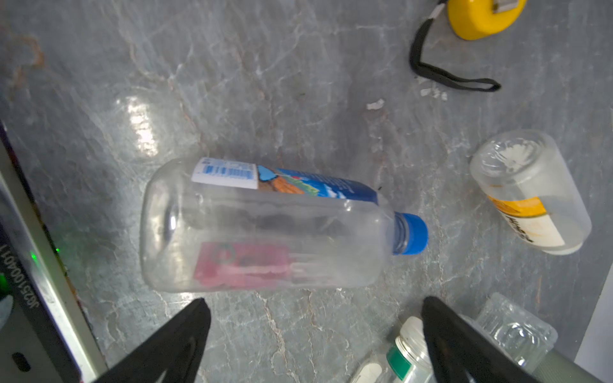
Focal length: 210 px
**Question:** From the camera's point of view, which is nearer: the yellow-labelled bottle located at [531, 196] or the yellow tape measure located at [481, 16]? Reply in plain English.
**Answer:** Comparing how far the yellow-labelled bottle located at [531, 196] and the yellow tape measure located at [481, 16] are from the camera, the nearer is the yellow tape measure.

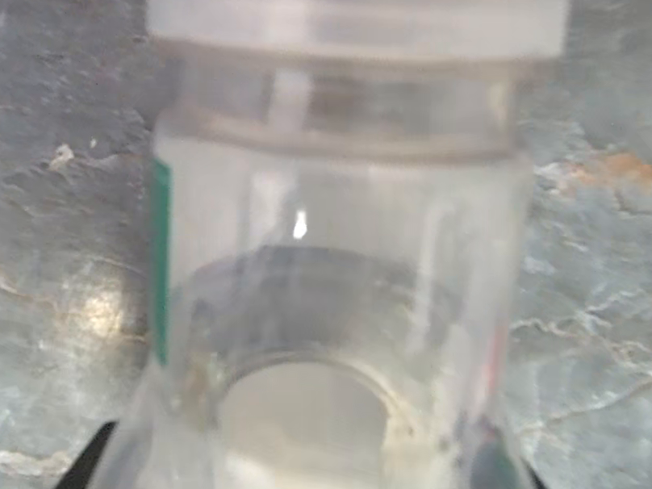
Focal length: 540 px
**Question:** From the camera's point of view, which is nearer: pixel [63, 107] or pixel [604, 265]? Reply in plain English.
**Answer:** Comparing how far pixel [63, 107] and pixel [604, 265] are from the camera, the nearer is pixel [63, 107].

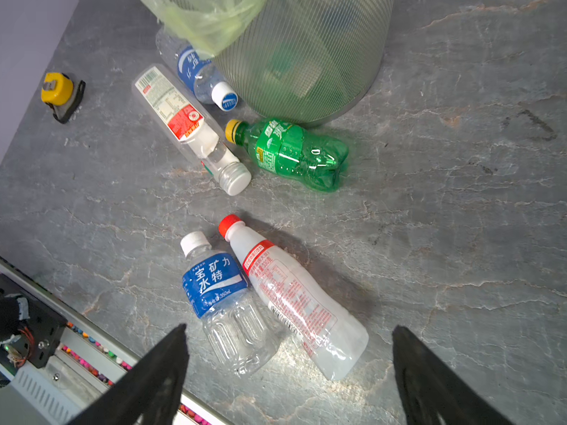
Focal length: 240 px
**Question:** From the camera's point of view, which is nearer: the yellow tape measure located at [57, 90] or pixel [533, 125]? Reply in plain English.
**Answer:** Comparing how far the yellow tape measure located at [57, 90] and pixel [533, 125] are from the camera, the nearer is pixel [533, 125].

